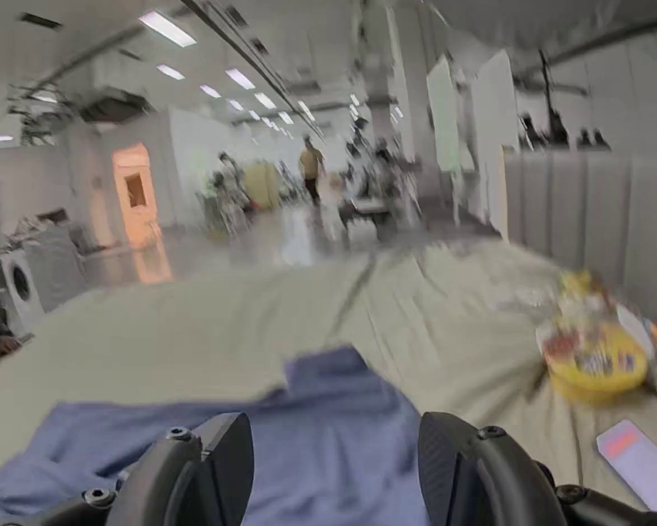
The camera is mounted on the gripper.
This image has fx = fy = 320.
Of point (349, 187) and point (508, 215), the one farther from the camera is point (349, 187).
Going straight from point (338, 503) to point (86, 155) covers 8504mm.
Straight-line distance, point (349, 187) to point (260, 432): 4257mm.
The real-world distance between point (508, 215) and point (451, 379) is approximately 897mm.
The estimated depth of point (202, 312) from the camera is 844mm.
